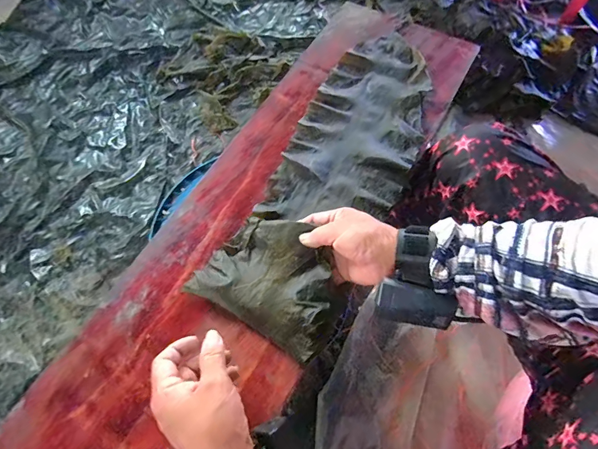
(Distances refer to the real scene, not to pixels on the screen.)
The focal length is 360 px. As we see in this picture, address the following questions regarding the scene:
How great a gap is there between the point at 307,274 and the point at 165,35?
3.737 ft

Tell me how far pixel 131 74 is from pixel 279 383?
1088 mm

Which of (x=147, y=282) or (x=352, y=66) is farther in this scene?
(x=352, y=66)

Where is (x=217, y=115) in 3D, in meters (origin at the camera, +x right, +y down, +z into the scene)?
(-0.236, -0.318, 1.067)

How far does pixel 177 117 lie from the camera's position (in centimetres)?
106.6

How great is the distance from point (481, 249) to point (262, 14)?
4.089 ft

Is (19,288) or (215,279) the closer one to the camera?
(215,279)

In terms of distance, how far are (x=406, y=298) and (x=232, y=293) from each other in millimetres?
197

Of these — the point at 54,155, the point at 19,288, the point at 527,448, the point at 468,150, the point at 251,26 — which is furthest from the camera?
the point at 251,26

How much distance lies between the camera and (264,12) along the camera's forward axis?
126.8cm

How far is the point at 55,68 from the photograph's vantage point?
1154 mm

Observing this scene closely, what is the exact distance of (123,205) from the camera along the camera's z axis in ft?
3.11

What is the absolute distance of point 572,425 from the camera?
0.28m

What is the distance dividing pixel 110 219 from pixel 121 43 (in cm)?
62.0

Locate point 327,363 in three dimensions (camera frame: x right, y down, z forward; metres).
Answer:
(0.062, 0.292, 0.758)

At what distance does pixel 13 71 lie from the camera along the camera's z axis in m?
1.18

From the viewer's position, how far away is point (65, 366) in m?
0.42

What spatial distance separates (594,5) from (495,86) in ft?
1.95

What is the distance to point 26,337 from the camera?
822 millimetres

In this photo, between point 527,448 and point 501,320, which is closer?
point 501,320

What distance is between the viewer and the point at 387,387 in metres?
0.73

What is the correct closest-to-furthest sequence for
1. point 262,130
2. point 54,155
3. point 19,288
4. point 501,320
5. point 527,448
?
point 501,320 < point 527,448 < point 262,130 < point 19,288 < point 54,155

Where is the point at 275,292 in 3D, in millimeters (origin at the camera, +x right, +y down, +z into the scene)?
(-26, 78, 417)
